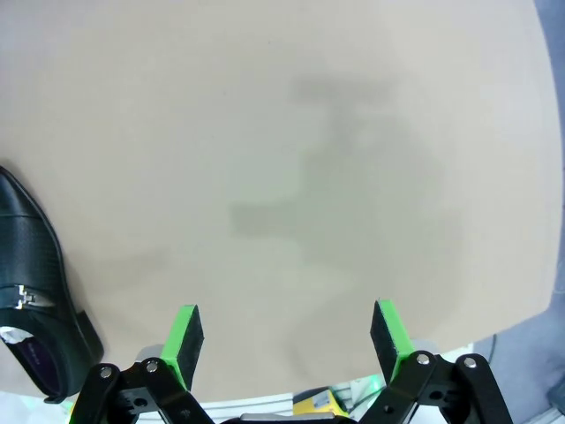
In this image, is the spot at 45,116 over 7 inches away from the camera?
yes
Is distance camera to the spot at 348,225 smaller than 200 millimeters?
no
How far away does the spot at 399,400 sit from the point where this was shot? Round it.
8 centimeters
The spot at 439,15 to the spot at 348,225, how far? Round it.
23 centimeters
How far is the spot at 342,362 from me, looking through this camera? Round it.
34 centimeters
